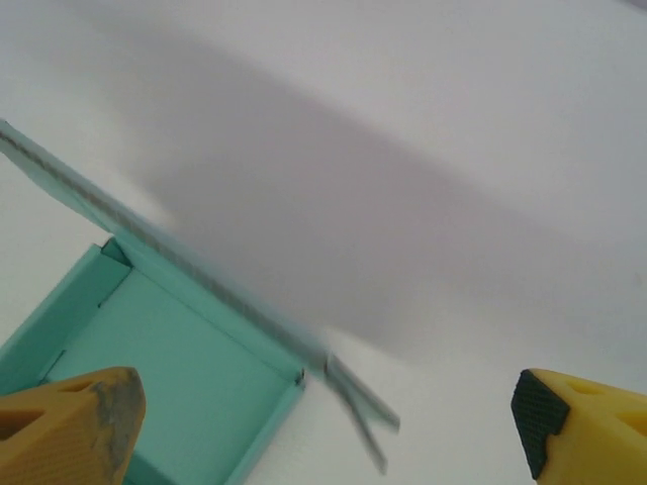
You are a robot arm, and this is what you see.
Input: What's the camera depth reading for the surface at [503, 154] in mm?
Output: Approximately 299 millimetres.
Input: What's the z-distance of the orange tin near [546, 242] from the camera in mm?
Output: This image doesn't seem to have an orange tin in it.
Input: For the tray near [172, 384] and the surface at [579, 415], whose distance to the camera is larger?
Output: The tray near [172, 384].
